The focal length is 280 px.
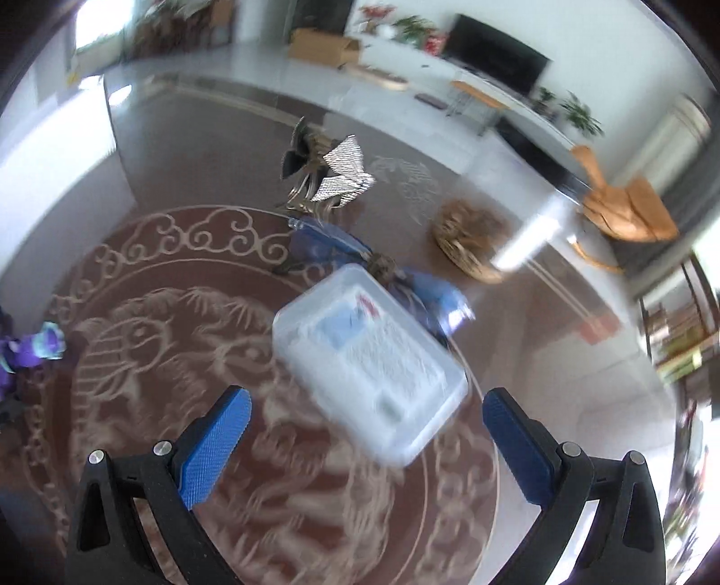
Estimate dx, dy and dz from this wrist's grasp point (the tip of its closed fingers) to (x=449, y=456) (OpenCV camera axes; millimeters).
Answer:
(48, 47, 8)

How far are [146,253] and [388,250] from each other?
17.3 centimetres

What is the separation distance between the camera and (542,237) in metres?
0.15

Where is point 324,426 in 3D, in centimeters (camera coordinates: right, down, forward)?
(-2.0, 5.9, 13.0)

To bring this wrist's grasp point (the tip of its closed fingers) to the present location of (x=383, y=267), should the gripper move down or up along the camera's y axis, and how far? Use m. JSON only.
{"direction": "up", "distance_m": 0.060}

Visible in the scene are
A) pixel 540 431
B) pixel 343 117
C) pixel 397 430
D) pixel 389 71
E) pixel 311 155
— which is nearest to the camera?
pixel 540 431

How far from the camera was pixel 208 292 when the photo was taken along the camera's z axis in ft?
0.48

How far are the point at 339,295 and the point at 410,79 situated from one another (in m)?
2.71

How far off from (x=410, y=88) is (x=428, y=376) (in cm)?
273.5

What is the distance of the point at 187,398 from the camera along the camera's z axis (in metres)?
0.12

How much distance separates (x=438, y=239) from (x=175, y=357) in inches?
7.75

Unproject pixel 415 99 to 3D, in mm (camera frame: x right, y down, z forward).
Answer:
(424, -1730, 1776)

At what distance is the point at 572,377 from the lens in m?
0.19

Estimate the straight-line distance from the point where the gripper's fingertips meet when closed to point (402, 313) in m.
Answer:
0.04

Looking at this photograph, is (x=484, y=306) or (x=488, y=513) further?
(x=484, y=306)

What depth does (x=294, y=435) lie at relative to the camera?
0.12m

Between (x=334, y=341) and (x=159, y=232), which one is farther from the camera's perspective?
(x=159, y=232)

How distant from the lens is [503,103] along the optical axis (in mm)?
1622

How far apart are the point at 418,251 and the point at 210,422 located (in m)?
0.17

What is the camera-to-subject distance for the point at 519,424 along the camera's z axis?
7.7 centimetres

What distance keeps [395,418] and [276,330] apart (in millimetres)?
63

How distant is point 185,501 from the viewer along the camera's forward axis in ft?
0.16

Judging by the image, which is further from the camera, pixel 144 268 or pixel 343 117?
pixel 343 117

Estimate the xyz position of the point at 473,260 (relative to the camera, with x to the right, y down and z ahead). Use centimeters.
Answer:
(7.9, -3.6, 18.8)

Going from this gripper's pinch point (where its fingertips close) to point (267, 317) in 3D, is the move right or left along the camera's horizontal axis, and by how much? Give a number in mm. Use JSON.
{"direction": "left", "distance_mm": 55}

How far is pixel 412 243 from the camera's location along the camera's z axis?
20.3 cm

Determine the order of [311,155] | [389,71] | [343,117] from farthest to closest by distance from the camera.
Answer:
[389,71] → [343,117] → [311,155]
